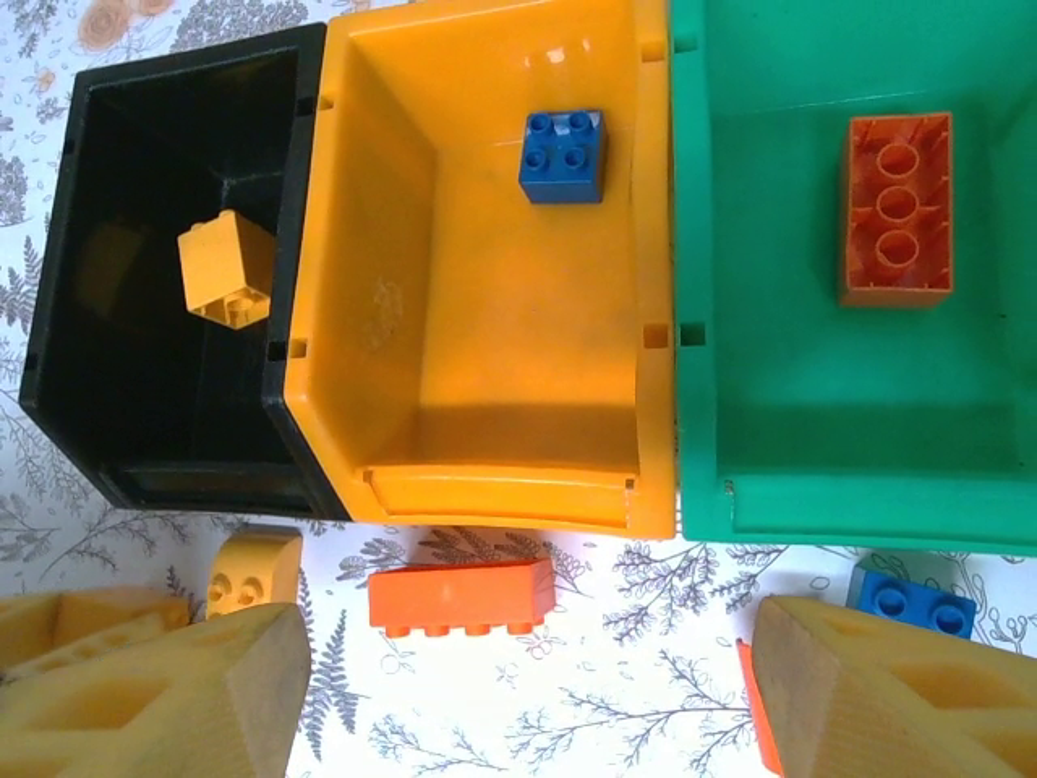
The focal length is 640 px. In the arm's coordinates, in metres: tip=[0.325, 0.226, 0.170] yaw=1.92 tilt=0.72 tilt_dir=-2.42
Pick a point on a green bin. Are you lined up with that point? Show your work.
Green bin: at (906, 487)
Spot straight below the gripper: (651, 569)
Gap right in the picture: about 0.079 m
Gap up in the picture: about 0.024 m
Picture right, in the arm's axes = (cos(yaw), sin(yaw)) = (cos(1.92), sin(1.92)) = (-0.342, 0.940)
Picture up, in the arm's axes = (-sin(yaw), cos(yaw)) = (-0.940, -0.342)
Move = gap right * picture right + gap up * picture up = 0.079 * (-0.342, 0.940) + 0.024 * (-0.940, -0.342) = (-0.050, 0.066) m
Goal = tip + move = (0.325, 0.226) + (-0.050, 0.066) = (0.275, 0.292) m
Length of the move = sqrt((-0.050)^2 + 0.066^2) = 0.083 m
Lined up (within 0.02 m)? 0.083 >= 0.02, so no
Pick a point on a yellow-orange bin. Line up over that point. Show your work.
Yellow-orange bin: at (486, 487)
Spot straight below the gripper: (651, 569)
Gap right in the picture: about -0.048 m
Gap up in the picture: about 0.029 m
Picture right, in the arm's axes = (cos(yaw), sin(yaw)) = (cos(1.92), sin(1.92)) = (-0.342, 0.940)
Picture up, in the arm's axes = (-sin(yaw), cos(yaw)) = (-0.940, -0.342)
Move = gap right * picture right + gap up * picture up = -0.048 * (-0.342, 0.940) + 0.029 * (-0.940, -0.342) = (-0.011, -0.055) m
Goal = tip + move = (0.325, 0.226) + (-0.011, -0.055) = (0.314, 0.171) m
Length of the move = sqrt((-0.011)^2 + (-0.055)^2) = 0.056 m
Already lined up (within 0.02 m)? 0.056 >= 0.02, so no
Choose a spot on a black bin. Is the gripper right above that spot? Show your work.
Black bin: at (96, 440)
Spot straight below the gripper: (651, 569)
Gap right in the picture: about -0.214 m
Gap up in the picture: about 0.052 m
Picture right, in the arm's axes = (cos(yaw), sin(yaw)) = (cos(1.92), sin(1.92)) = (-0.342, 0.940)
Picture up, in the arm's axes = (-sin(yaw), cos(yaw)) = (-0.940, -0.342)
Move = gap right * picture right + gap up * picture up = -0.214 * (-0.342, 0.940) + 0.052 * (-0.940, -0.342) = (0.024, -0.219) m
Goal = tip + move = (0.325, 0.226) + (0.024, -0.219) = (0.349, 0.007) m
Length of the move = sqrt(0.024^2 + (-0.219)^2) = 0.220 m
Lined up (within 0.02 m)? 0.220 >= 0.02, so no
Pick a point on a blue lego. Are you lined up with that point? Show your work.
Blue lego: at (561, 156)
Spot straight below the gripper: (651, 569)
Gap right in the picture: about -0.022 m
Gap up in the picture: about 0.158 m
Picture right, in the arm's axes = (cos(yaw), sin(yaw)) = (cos(1.92), sin(1.92)) = (-0.342, 0.940)
Picture up, in the arm's axes = (-sin(yaw), cos(yaw)) = (-0.940, -0.342)
Move = gap right * picture right + gap up * picture up = -0.022 * (-0.342, 0.940) + 0.158 * (-0.940, -0.342) = (-0.141, -0.075) m
Goal = tip + move = (0.325, 0.226) + (-0.141, -0.075) = (0.184, 0.151) m
Length of the move = sqrt((-0.141)^2 + (-0.075)^2) = 0.160 m
Lined up (within 0.02 m)? 0.160 >= 0.02, so no
